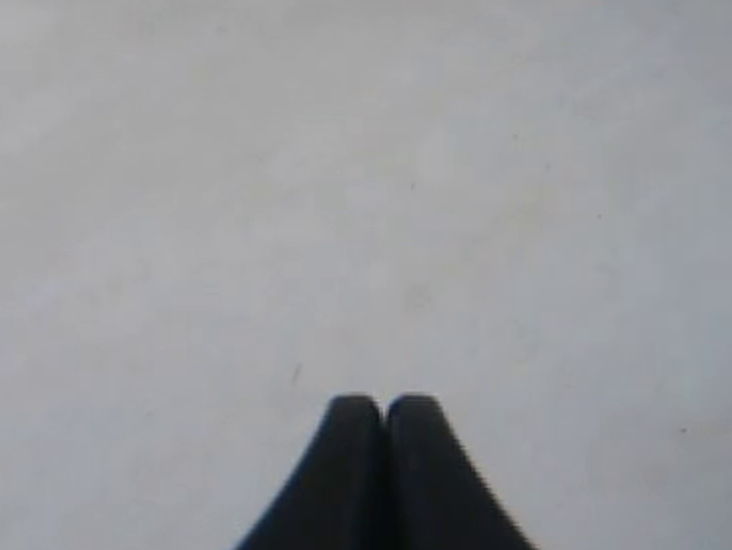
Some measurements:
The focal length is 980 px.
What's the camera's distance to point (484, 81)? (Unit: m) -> ~0.407 m.
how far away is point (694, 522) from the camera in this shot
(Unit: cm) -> ~31.2 cm.
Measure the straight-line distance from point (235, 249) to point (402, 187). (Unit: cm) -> ~6.8 cm.
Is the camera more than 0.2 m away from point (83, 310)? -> Yes.
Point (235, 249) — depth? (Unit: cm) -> ~36.8 cm.
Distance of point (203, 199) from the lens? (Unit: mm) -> ~380 mm.
